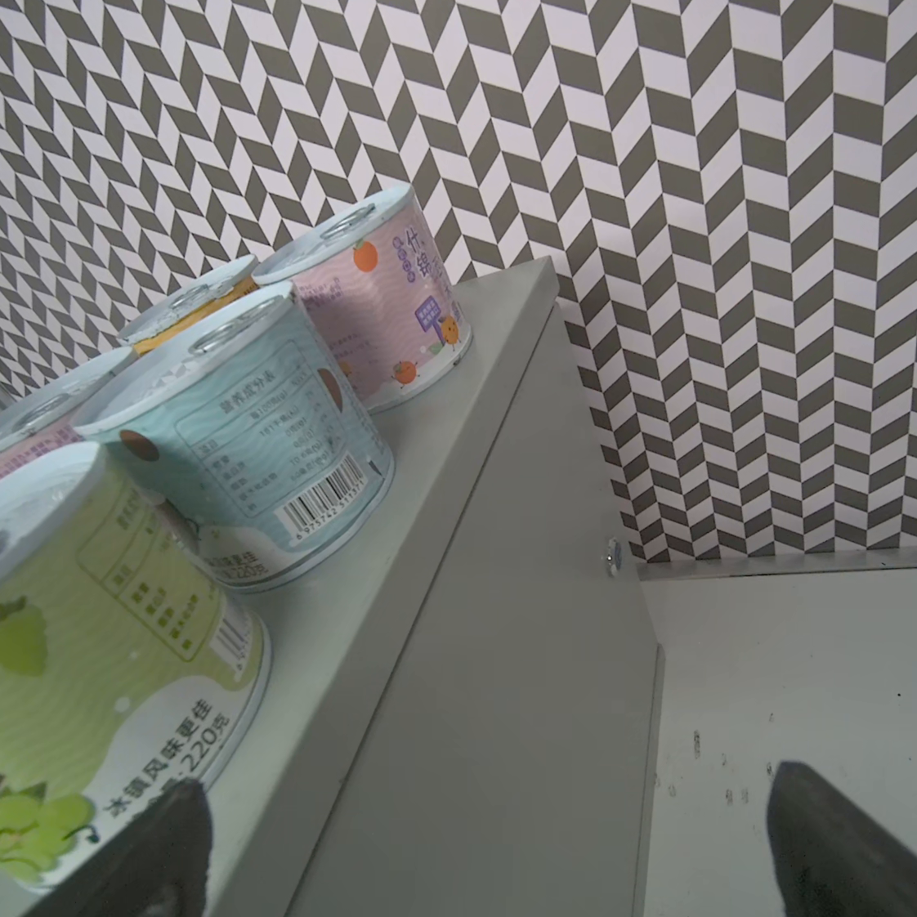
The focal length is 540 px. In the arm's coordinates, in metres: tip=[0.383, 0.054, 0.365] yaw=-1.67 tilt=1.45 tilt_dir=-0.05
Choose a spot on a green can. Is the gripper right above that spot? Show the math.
Green can: pixel (14, 660)
Where the gripper would land: below the image
Gap right in the image ≈ -0.059 m
Gap up in the image ≈ 0.012 m
Image right, in the arm's axes = (cos(yaw), sin(yaw)) = (cos(-1.67), sin(-1.67)) = (-0.099, -0.995)
Image up, in the arm's axes = (-sin(yaw), cos(yaw)) = (0.995, -0.099)
Move = gap right * image right + gap up * image up = -0.059 * (-0.099, -0.995) + 0.012 * (0.995, -0.099) = (0.018, 0.058) m
Target = tip + move = (0.383, 0.054) + (0.018, 0.058) = (0.401, 0.112) m
Length of the move = sqrt(0.018^2 + 0.058^2) = 0.061 m
Lined up (within 0.02 m)? 0.061 >= 0.02, so no
